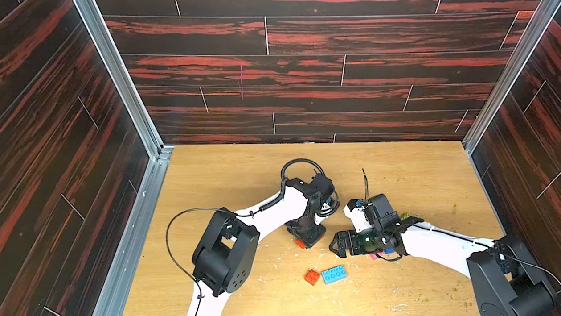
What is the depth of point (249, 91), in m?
1.058
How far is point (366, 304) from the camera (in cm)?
87.3
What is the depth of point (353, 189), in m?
1.109
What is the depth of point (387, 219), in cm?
75.1
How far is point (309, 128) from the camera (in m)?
1.184
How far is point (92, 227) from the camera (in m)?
0.894
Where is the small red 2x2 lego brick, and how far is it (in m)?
(311, 276), 0.901 m
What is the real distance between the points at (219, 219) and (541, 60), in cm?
95.3
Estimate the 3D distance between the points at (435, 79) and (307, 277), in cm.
72.4
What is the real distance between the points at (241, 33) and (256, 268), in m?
0.659
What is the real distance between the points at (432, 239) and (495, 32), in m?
0.680
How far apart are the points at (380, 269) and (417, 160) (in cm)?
47.3
